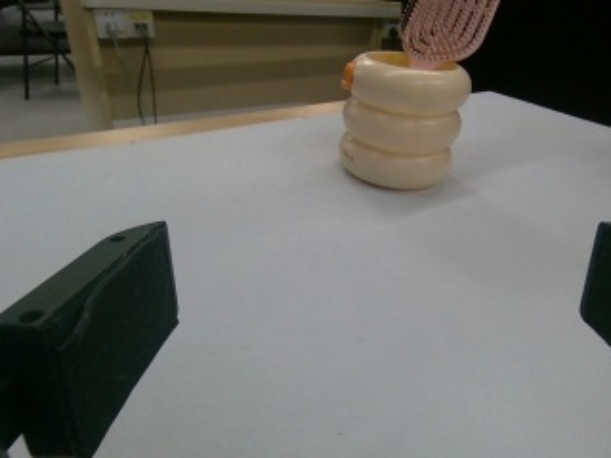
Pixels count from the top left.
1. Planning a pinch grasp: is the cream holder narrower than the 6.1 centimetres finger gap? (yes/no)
no
